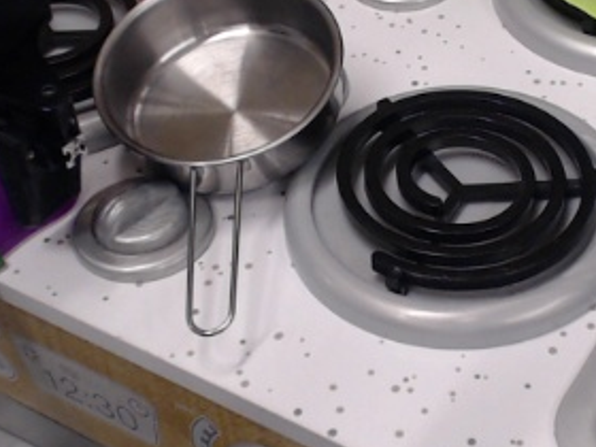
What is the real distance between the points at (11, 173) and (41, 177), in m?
0.010
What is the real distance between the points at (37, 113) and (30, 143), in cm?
1.0
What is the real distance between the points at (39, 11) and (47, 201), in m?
0.070
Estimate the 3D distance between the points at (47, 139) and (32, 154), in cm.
0.8
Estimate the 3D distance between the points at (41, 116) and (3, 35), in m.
0.033
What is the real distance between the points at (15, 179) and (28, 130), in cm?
2.3
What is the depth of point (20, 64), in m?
0.445
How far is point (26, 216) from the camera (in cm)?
47.4
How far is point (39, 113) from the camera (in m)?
0.445
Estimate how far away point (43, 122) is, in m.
0.446
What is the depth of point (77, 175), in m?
0.481
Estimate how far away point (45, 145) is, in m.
0.449
